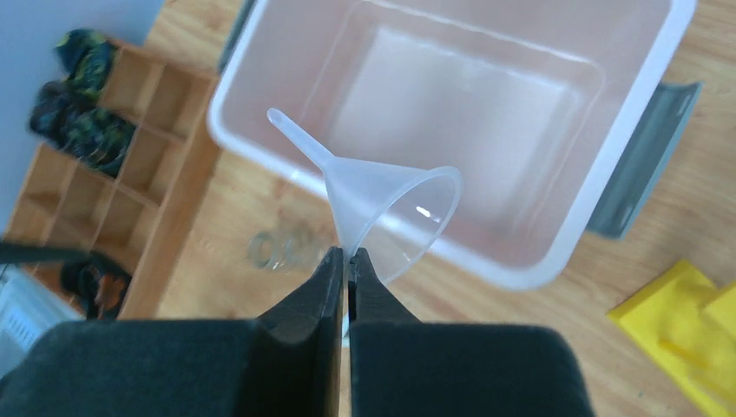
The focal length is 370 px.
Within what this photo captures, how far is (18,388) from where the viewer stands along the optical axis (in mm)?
30

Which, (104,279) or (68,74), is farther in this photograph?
(68,74)

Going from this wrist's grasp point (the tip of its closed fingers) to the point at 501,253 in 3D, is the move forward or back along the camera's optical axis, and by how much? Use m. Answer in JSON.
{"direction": "forward", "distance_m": 0.163}

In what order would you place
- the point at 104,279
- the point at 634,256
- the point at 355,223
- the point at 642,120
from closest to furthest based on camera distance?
the point at 355,223 → the point at 642,120 → the point at 634,256 → the point at 104,279

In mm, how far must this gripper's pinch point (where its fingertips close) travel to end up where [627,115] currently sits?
184

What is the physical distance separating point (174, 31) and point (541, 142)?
511 mm

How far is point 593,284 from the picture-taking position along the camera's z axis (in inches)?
13.13

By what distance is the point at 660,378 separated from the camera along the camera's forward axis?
311 mm

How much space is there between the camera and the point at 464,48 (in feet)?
1.232

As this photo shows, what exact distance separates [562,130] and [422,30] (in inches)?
6.77

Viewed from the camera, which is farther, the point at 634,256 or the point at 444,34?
the point at 444,34

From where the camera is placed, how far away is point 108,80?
1.623 feet

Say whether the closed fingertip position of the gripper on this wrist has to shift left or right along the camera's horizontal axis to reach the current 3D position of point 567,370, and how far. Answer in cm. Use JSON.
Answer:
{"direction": "right", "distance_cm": 2.3}

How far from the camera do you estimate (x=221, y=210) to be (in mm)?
473

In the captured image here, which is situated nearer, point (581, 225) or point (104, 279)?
point (581, 225)

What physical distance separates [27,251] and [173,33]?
41.2cm

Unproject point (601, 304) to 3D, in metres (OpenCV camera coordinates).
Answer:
(0.211, 0.088, 0.330)

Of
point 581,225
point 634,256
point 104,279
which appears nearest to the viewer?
point 581,225

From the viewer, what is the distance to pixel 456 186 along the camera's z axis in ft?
0.598

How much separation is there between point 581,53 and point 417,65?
0.531ft

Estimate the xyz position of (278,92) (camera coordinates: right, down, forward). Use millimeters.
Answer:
(-82, -108, 355)

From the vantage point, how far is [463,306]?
0.368 m

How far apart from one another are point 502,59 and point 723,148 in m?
0.198

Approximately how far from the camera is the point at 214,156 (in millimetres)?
480

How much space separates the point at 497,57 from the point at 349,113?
0.165 metres

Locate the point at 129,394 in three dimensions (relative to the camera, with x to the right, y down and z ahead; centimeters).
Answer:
(-1.9, 1.5, 3.0)

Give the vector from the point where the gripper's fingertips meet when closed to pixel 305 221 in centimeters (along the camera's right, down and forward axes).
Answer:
(-6.2, -0.1, 28.4)
